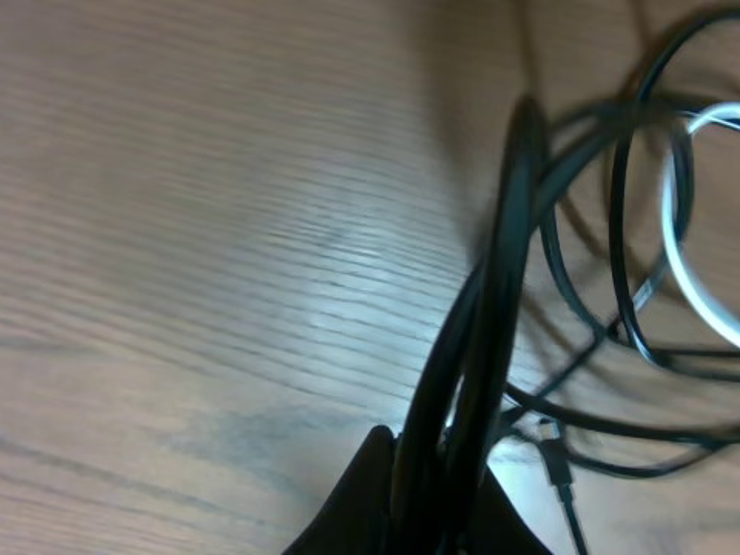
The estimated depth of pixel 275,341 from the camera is 21.6 cm.
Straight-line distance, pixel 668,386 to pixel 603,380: 2.7 cm.
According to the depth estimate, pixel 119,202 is 20.7 cm from the camera.
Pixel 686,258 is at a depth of 17.6 cm.
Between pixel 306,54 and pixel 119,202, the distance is 9.5 cm.
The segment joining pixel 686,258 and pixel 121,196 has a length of 21.9 cm.
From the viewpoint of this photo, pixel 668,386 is 19.3 cm away.
